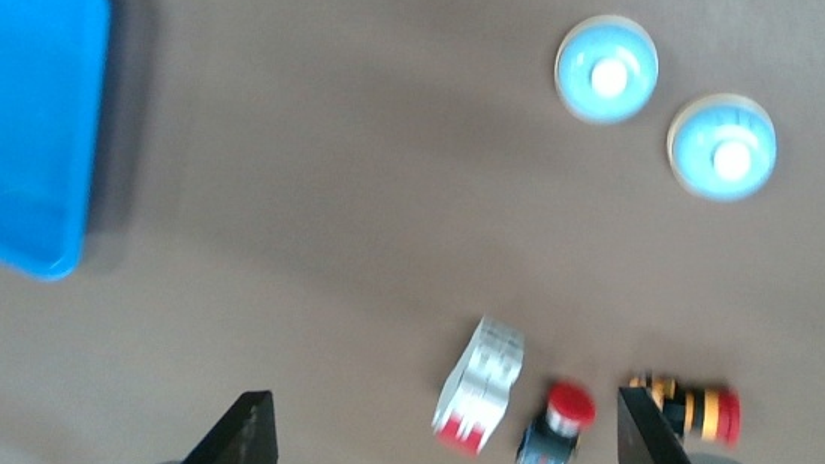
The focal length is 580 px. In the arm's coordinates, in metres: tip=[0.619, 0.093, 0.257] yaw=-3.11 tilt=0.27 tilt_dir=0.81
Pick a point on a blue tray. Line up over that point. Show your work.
Blue tray: at (54, 8)
Going straight down, the gripper lands at: (536, 165)
Offset right in the picture: about -0.354 m
Offset up in the picture: about 0.108 m
Picture right, in the arm's axes = (cos(yaw), sin(yaw)) = (cos(-3.11), sin(-3.11)) = (-1.000, -0.032)
Picture up, in the arm's axes = (-sin(yaw), cos(yaw)) = (0.032, -1.000)
Move = offset right * picture right + offset up * picture up = -0.354 * (-1.000, -0.032) + 0.108 * (0.032, -1.000) = (0.357, -0.097) m
Goal = tip + move = (0.619, 0.093) + (0.357, -0.097) = (0.976, -0.004) m
Distance to move = sqrt(0.357^2 + (-0.097)^2) = 0.370 m
Lined up already (within 0.02 m)? 0.370 >= 0.02, so no
